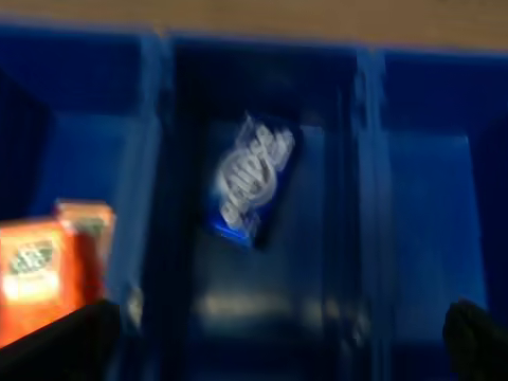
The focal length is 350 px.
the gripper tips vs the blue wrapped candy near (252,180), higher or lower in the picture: lower
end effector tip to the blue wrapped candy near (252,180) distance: 11.3 cm
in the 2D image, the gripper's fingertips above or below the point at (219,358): above
